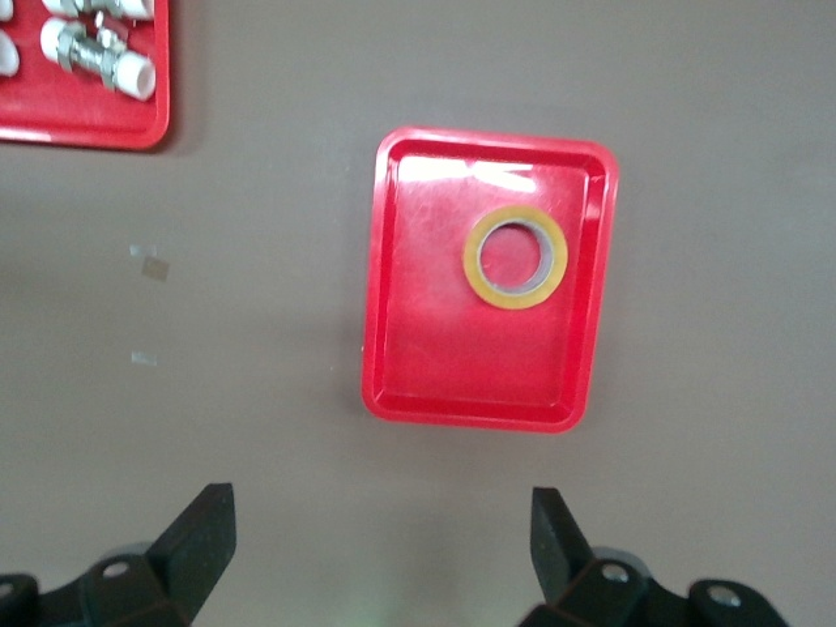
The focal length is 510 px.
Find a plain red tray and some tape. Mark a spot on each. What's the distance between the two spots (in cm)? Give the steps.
Plain red tray: pixel (50, 105), depth: about 55.9 cm
Tape: pixel (520, 297), depth: about 55.0 cm
Difference across the image: about 56.4 cm
Depth difference = 55.9 - 55.0 = 0.9 cm
Distance = sqrt(difference across the image^2 + depth difference^2) = sqrt(56.4^2 + 0.9^2) = 56.4 cm
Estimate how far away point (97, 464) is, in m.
0.64
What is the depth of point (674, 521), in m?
0.65
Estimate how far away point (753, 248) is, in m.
0.59
